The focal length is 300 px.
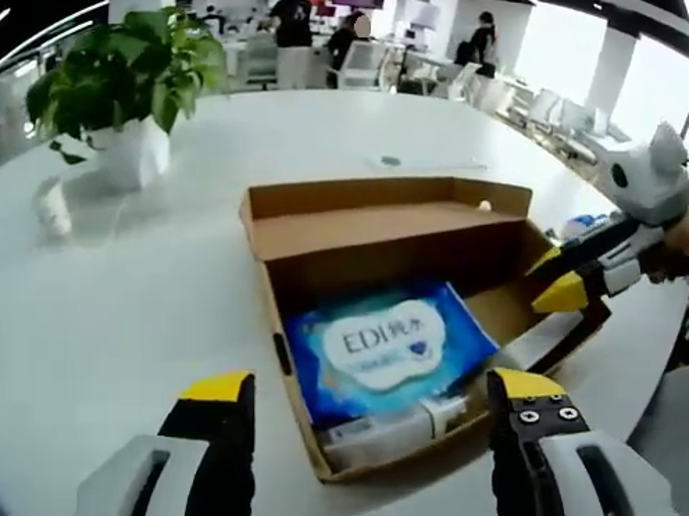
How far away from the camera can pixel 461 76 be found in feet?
8.20

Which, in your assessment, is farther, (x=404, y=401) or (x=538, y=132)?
(x=538, y=132)

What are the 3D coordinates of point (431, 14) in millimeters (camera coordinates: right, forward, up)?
(1050, 2743, 3200)

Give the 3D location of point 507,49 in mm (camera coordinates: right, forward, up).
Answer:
(3087, 3988, 4094)

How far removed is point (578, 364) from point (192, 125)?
888mm

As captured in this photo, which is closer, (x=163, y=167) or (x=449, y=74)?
(x=163, y=167)

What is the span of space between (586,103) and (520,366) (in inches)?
214.85

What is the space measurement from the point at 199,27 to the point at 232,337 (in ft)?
1.61

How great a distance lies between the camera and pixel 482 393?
22.6 centimetres

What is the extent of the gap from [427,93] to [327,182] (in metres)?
3.00

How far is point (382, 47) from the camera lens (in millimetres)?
2167

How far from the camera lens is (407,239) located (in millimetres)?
248

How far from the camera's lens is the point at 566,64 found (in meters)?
3.12

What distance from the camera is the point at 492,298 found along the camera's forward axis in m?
0.32

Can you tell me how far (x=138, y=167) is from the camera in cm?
38.2

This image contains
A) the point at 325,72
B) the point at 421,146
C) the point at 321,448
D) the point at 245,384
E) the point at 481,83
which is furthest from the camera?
the point at 481,83

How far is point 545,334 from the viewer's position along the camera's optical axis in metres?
0.21

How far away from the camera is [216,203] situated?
1.308 ft

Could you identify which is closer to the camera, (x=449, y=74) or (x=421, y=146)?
(x=421, y=146)

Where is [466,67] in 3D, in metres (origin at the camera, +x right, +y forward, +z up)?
(1.225, 2.400, 1.996)

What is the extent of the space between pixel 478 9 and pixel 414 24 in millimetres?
3210

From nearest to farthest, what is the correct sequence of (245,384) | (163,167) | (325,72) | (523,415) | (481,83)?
(523,415), (245,384), (163,167), (325,72), (481,83)

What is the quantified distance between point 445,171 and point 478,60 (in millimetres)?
3314
